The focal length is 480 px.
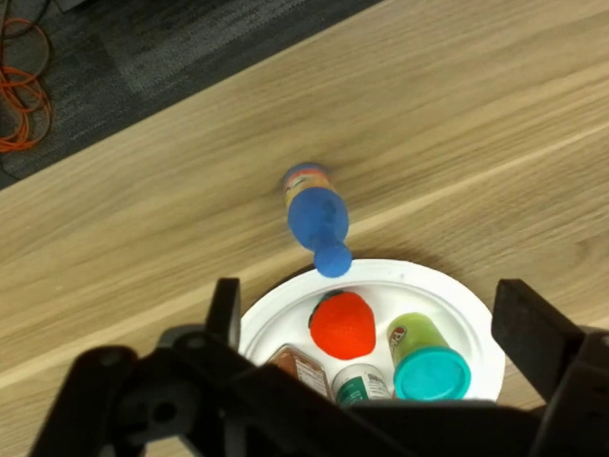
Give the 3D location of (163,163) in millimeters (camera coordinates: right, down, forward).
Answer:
(-91, -42, 301)

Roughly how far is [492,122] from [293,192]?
0.459ft

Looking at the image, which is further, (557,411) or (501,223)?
(501,223)

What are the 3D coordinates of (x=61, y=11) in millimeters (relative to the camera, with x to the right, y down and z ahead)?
(-648, -580, 1240)

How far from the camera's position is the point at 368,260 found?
323 millimetres

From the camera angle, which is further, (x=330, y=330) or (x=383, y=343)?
(x=383, y=343)

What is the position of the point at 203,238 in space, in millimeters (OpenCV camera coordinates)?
(-70, 7, 324)

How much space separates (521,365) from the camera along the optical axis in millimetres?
146

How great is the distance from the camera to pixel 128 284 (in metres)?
0.332

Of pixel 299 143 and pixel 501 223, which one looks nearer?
pixel 299 143

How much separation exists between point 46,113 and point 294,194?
4.380 feet

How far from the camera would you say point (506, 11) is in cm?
28.6

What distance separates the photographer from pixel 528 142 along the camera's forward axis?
32.0 centimetres

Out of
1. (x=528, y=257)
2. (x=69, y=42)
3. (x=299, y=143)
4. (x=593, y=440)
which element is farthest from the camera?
(x=69, y=42)

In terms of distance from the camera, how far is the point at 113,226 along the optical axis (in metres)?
0.314

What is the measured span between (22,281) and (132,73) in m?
1.151

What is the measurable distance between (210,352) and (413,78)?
0.238 metres

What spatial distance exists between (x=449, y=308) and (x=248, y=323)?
0.475 feet

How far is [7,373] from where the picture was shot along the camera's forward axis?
1.156 feet

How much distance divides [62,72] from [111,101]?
0.146 metres

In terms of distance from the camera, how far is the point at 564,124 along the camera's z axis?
31.7 cm

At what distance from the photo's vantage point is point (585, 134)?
1.053 feet

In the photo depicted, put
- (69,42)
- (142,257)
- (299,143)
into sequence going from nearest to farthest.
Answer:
(299,143) < (142,257) < (69,42)
